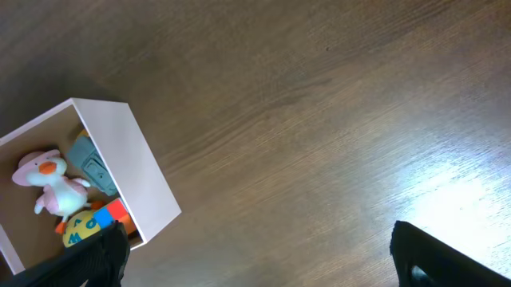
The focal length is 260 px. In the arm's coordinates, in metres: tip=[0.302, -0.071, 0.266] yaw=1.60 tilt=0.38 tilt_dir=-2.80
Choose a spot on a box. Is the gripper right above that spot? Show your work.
Box: at (30, 242)
Spot straight below the gripper: (277, 153)
Offset right in the image ≈ -0.334 m
Offset up in the image ≈ -0.123 m
Image right, in the arm's axes = (cos(yaw), sin(yaw)) = (cos(1.60), sin(1.60)) = (-0.029, 1.000)
Image up, in the arm's axes = (-sin(yaw), cos(yaw)) = (-1.000, -0.029)
Move = offset right × image right + offset up × image up = -0.334 × (-0.029, 1.000) + (-0.123) × (-1.000, -0.029) = (0.133, -0.330) m
New position = tip + move = (0.302, -0.071) + (0.133, -0.330) = (0.435, -0.401) m
Distance to move = √(0.133² + (-0.330)²) = 0.356 m
Lined up (within 0.02 m)? 0.356 ≥ 0.02, so no
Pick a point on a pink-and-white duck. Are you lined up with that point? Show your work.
Pink-and-white duck: at (41, 167)
Spot straight below the gripper: (277, 153)
Offset right in the image ≈ -0.326 m
Offset up in the image ≈ -0.020 m
Image right, in the arm's axes = (cos(yaw), sin(yaw)) = (cos(1.60), sin(1.60)) = (-0.029, 1.000)
Image up, in the arm's axes = (-sin(yaw), cos(yaw)) = (-1.000, -0.029)
Move = offset right × image right + offset up × image up = -0.326 × (-0.029, 1.000) + (-0.020) × (-1.000, -0.029) = (0.029, -0.325) m
New position = tip + move = (0.302, -0.071) + (0.029, -0.325) = (0.331, -0.396) m
Distance to move = √(0.029² + (-0.325)²) = 0.326 m
Lined up (within 0.02 m)? 0.326 ≥ 0.02, so no
